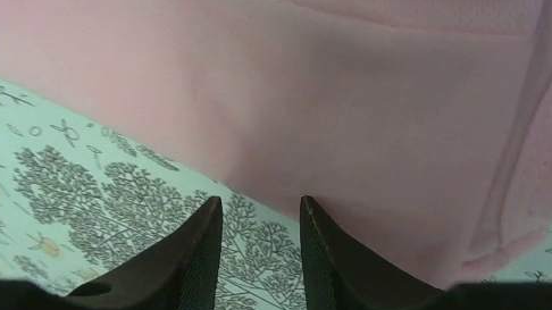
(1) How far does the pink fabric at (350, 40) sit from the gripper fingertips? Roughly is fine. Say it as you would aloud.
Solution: six centimetres
